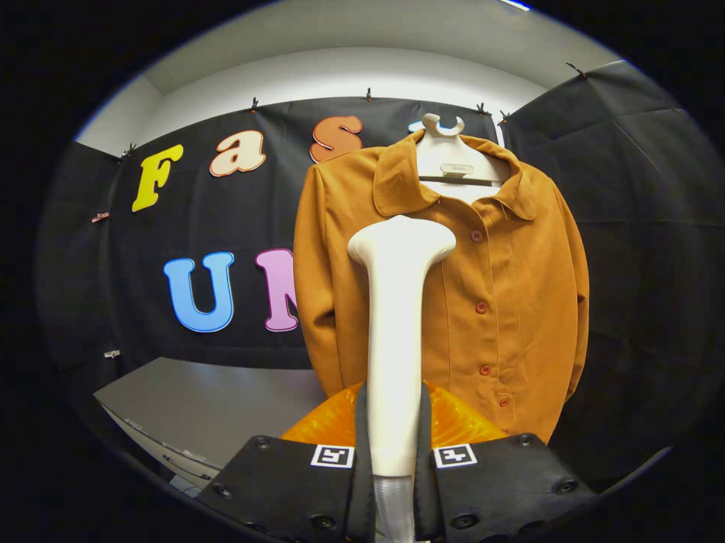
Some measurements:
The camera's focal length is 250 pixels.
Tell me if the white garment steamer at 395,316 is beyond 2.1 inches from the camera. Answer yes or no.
yes
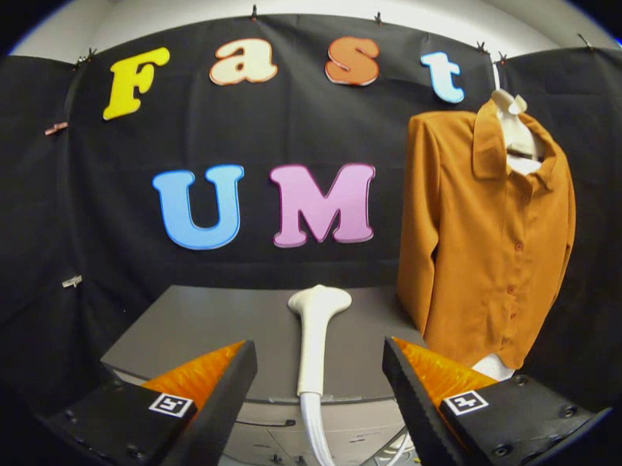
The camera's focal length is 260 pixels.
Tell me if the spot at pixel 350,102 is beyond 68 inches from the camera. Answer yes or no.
no
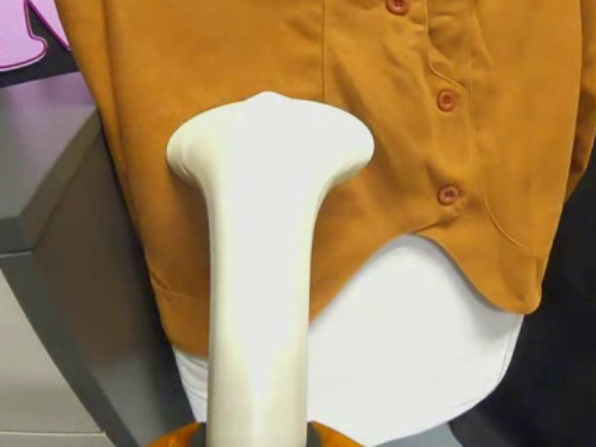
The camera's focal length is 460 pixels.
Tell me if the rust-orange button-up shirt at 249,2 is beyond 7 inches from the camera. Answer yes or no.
yes
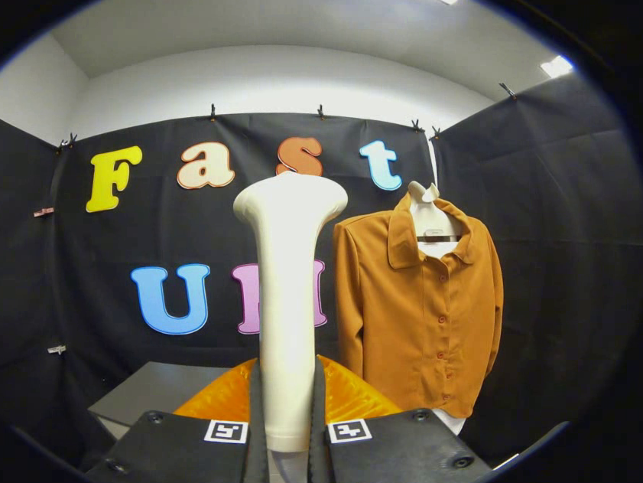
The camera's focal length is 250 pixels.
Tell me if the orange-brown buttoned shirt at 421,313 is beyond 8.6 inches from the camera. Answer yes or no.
yes
